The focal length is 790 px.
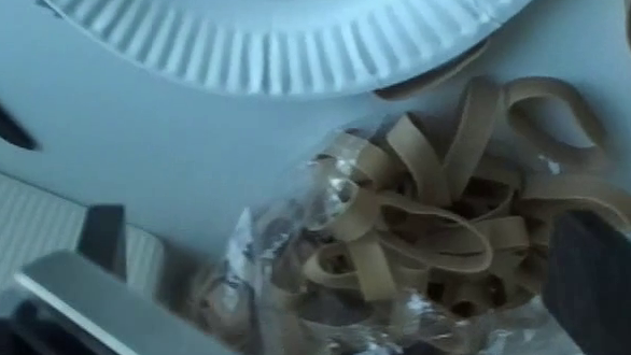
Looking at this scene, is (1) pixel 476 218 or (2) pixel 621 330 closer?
(2) pixel 621 330

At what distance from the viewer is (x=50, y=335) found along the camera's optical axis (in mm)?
104

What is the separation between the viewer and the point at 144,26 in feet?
1.06

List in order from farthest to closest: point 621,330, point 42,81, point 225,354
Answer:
point 42,81
point 621,330
point 225,354

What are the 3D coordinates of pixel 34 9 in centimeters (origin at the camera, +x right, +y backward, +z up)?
(-12.7, -34.0, 7.6)

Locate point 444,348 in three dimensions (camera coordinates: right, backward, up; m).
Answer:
(0.058, -0.390, -0.079)

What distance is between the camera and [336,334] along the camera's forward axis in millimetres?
386

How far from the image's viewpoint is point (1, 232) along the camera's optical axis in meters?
0.42

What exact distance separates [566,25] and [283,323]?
18.6cm

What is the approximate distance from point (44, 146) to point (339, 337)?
189 mm

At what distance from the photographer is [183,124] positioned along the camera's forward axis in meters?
0.39

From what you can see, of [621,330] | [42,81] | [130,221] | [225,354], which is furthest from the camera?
[130,221]

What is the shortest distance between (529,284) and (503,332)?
32mm

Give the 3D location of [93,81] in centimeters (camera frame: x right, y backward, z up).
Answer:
(-10.9, -37.5, 4.7)

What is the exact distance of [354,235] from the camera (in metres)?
0.35

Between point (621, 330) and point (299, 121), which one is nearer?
point (621, 330)

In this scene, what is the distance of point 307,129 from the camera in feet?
1.25

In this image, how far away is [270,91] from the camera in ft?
1.11

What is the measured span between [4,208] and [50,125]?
63 mm

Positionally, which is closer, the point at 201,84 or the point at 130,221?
the point at 201,84

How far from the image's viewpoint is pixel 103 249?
13.2 centimetres

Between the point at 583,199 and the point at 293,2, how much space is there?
0.16m

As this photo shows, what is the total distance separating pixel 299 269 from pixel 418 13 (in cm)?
13.2
